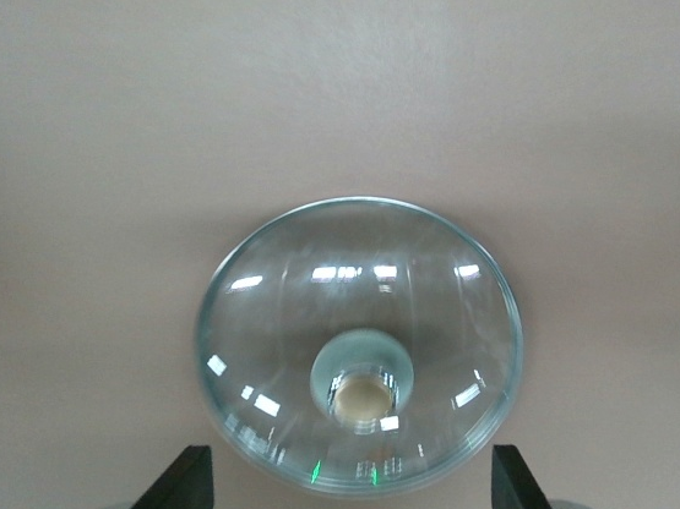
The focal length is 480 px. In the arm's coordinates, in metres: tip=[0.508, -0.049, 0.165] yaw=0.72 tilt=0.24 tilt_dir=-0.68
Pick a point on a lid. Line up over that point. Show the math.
Lid: pixel (357, 296)
Where the gripper would land: (357, 293)
Offset right in the image ~ 0.000 m
Offset up in the image ~ -0.001 m
Image right, in the arm's axes = (cos(yaw), sin(yaw)) = (cos(0.72), sin(0.72)) = (0.752, 0.659)
Image up, in the arm's axes = (-sin(yaw), cos(yaw)) = (-0.659, 0.752)
Move = offset right * image right + offset up * image up = 0.000 * (0.752, 0.659) + (-0.001) * (-0.659, 0.752) = (0.001, -0.001) m
Goal = tip + move = (0.508, -0.049) + (0.001, -0.001) = (0.509, -0.050) m
Length of the move = sqrt(0.001**2 + (-0.001)**2) = 0.001 m
Lined up already (within 0.02 m)? 0.001 < 0.02, so yes
